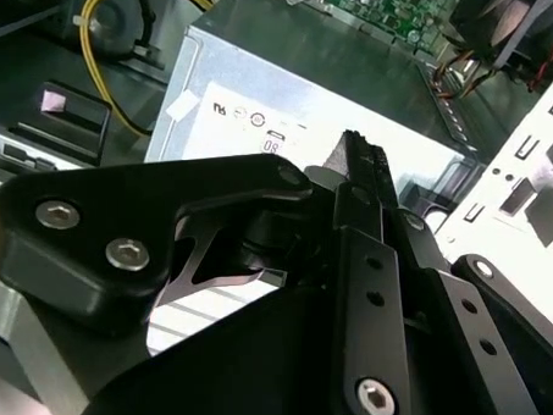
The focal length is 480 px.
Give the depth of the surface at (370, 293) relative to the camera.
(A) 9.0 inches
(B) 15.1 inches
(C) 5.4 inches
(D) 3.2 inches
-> (D) 3.2 inches
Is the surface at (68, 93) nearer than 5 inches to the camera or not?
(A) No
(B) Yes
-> (A) No
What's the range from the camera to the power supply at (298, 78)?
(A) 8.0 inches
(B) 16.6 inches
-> (A) 8.0 inches
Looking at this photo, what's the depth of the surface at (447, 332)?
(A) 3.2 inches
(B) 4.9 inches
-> (A) 3.2 inches
